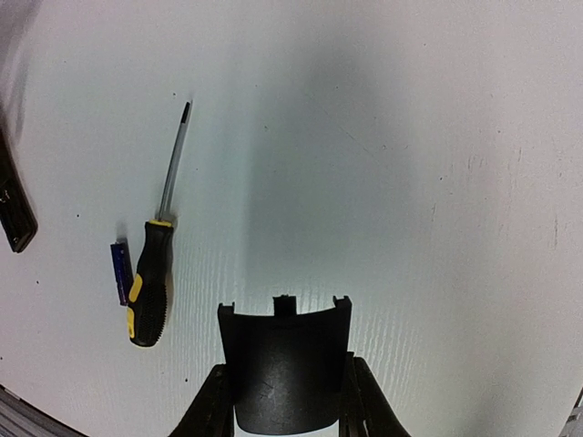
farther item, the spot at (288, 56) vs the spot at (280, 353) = the spot at (288, 56)
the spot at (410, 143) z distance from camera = 17 centimetres
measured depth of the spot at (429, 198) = 17 centimetres
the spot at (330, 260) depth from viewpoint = 18 centimetres
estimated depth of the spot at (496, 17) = 16 centimetres
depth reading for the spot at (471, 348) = 17 centimetres
